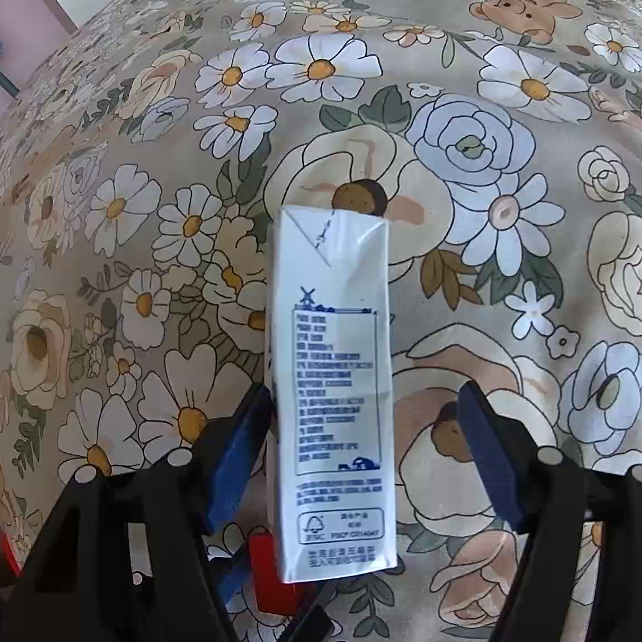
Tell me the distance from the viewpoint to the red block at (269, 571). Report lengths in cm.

About 11 centimetres.

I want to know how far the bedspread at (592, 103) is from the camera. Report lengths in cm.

Looks like 16 centimetres.

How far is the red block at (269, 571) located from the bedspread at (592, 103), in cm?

~31 centimetres

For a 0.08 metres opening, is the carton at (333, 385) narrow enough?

Yes

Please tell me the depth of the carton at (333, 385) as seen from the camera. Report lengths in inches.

Roughly 4 inches from the viewpoint.

